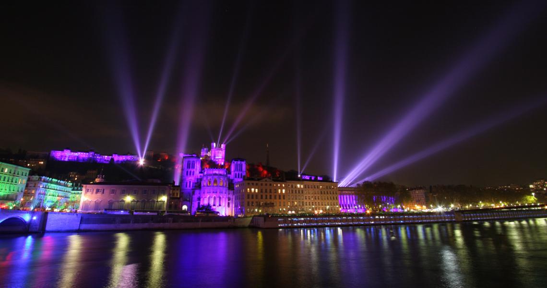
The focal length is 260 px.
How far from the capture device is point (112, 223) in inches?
2662

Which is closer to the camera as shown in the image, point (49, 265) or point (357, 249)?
point (49, 265)

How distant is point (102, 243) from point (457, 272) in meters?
45.9

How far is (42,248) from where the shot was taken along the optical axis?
3369cm

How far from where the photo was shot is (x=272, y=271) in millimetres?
21203

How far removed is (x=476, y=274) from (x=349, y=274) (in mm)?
9493

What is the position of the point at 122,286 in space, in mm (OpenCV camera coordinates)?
(-9866, 9301, 17078)

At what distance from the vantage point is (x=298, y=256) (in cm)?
2833

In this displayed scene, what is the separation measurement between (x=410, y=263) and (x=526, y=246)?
22.2 metres

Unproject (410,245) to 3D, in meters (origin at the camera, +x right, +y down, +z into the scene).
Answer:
(19.44, 14.35, 36.94)

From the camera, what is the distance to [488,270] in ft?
68.9

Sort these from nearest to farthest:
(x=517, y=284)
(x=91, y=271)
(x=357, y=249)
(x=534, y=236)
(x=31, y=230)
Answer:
1. (x=517, y=284)
2. (x=91, y=271)
3. (x=357, y=249)
4. (x=534, y=236)
5. (x=31, y=230)

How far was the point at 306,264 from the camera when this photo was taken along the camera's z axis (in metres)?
24.0

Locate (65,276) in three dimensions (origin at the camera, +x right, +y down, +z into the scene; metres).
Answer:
(-15.68, 9.98, 19.64)

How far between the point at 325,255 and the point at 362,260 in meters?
4.25

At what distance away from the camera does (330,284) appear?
675 inches

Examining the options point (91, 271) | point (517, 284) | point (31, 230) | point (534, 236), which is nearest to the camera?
point (517, 284)

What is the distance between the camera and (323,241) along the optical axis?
142ft

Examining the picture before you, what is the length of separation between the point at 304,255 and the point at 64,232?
60.5 meters

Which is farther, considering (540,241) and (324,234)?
(324,234)

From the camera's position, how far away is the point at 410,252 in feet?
99.8

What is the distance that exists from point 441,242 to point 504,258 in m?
15.4

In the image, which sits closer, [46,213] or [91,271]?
[91,271]
